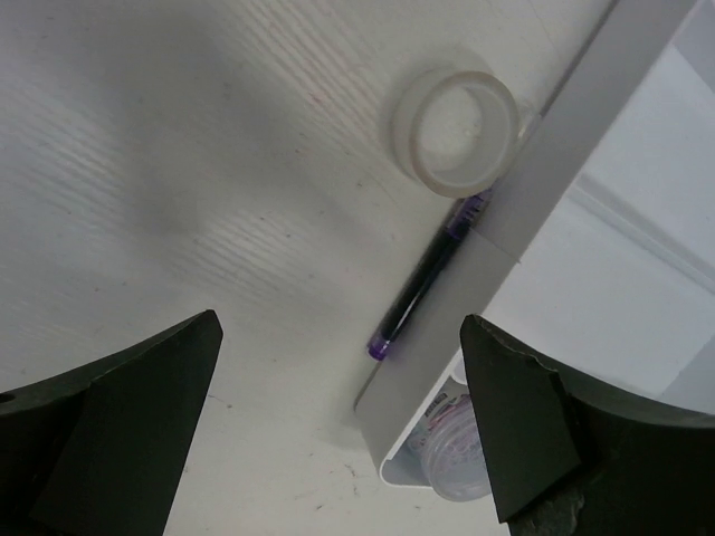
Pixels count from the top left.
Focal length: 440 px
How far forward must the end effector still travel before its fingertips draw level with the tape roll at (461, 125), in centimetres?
9.0 cm.
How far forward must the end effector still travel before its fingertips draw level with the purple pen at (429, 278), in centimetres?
5.8 cm.
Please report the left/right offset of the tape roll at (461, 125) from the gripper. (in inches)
Right: 2.0 in.
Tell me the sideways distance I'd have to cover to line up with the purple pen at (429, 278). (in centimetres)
Right: 4.2 cm.
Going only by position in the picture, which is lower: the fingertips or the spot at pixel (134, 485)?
The spot at pixel (134, 485).
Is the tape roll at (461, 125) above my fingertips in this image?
Yes.
